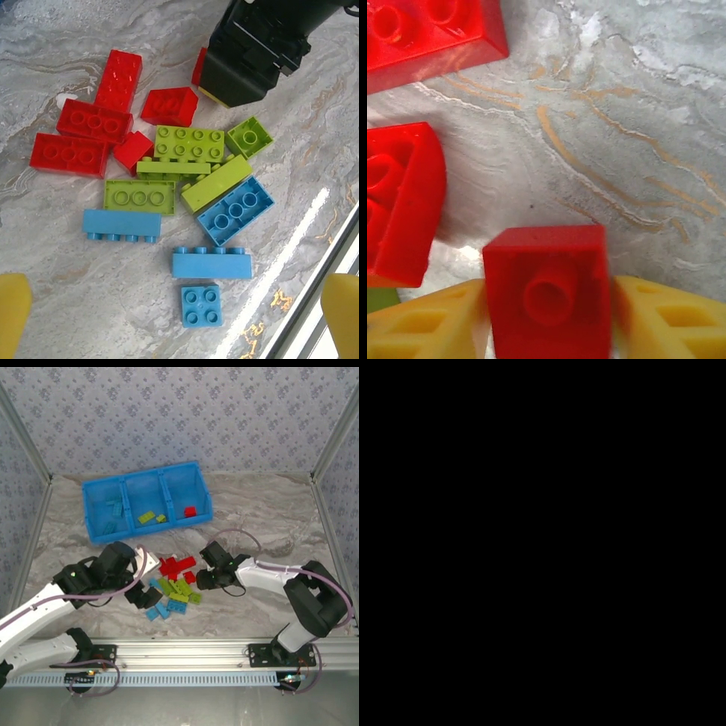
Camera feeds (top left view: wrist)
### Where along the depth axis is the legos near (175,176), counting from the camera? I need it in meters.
It's 0.273 m away.

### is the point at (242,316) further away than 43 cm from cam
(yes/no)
No.

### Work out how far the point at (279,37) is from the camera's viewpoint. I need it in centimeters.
Roughly 20.2 cm.

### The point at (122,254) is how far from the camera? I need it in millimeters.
263 mm from the camera.

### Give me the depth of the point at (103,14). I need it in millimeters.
I'd estimate 318 mm.

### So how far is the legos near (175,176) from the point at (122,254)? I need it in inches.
They're about 3.4 in apart.

